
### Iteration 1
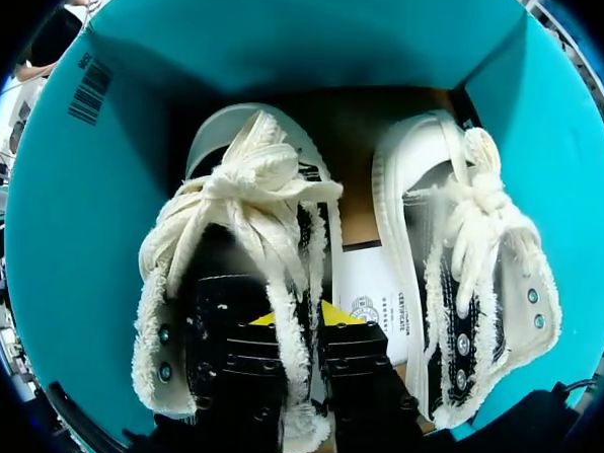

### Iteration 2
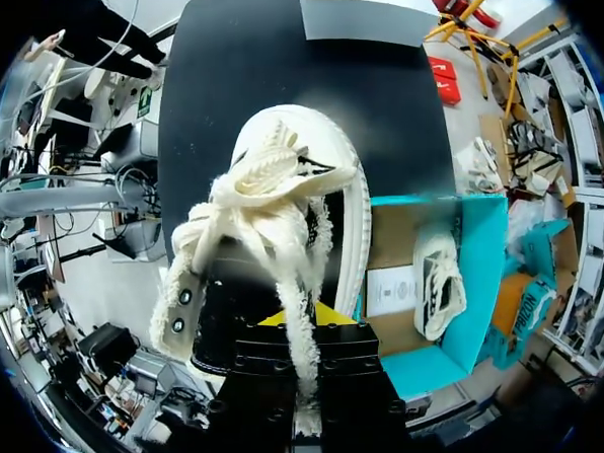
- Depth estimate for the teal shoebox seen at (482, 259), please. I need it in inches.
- 11.8 in
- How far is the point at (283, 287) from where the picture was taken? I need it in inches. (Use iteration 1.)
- 2.8 in
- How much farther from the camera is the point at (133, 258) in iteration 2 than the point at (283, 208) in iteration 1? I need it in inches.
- 32.1 in
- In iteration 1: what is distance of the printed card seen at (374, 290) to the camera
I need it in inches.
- 6.1 in
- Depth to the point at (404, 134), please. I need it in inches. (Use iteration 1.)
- 4.4 in
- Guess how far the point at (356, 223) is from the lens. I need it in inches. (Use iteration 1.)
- 6.2 in
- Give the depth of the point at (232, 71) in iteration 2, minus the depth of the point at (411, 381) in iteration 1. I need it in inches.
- 9.8 in
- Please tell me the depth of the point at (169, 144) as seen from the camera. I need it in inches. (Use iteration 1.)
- 5.0 in
